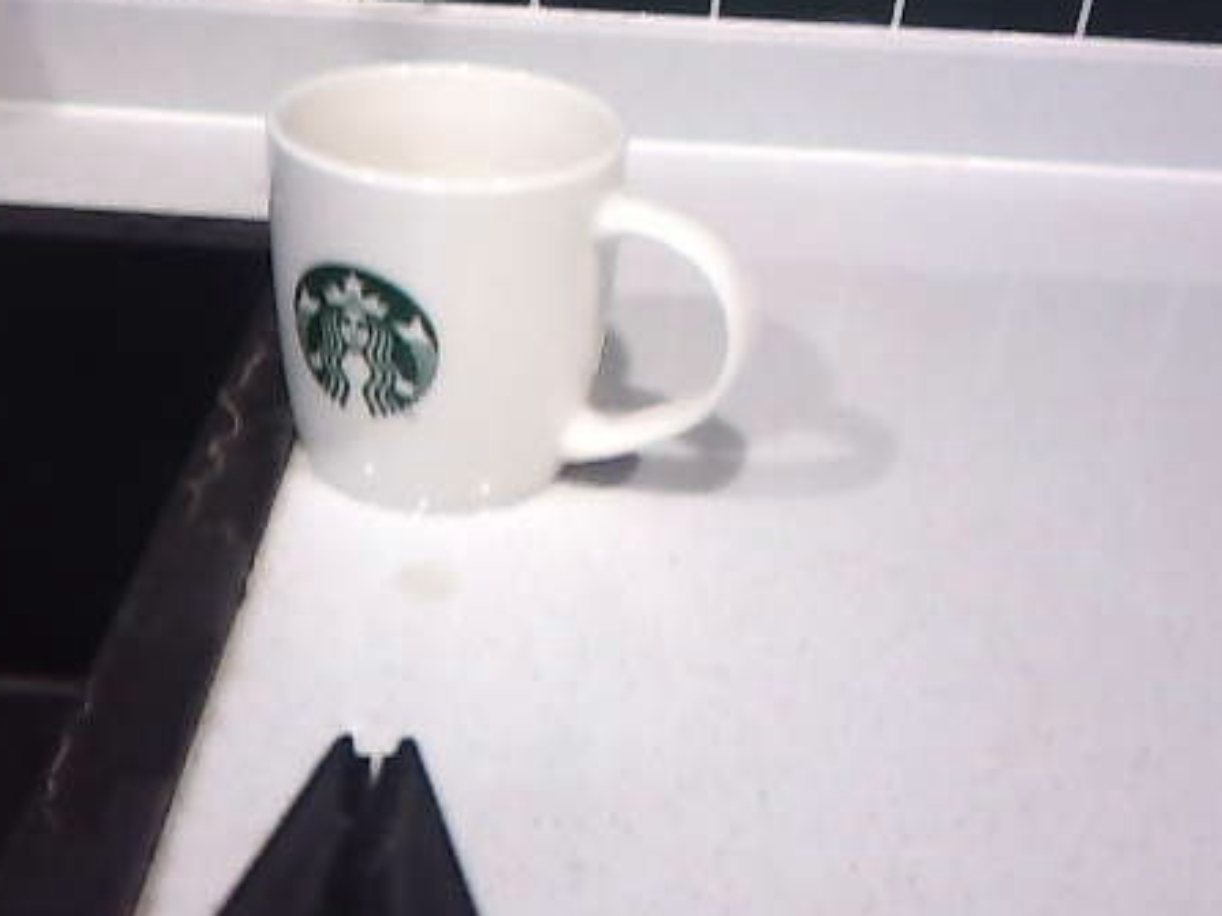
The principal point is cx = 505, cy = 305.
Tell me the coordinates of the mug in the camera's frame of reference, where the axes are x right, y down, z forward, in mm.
(-12, -4, 272)
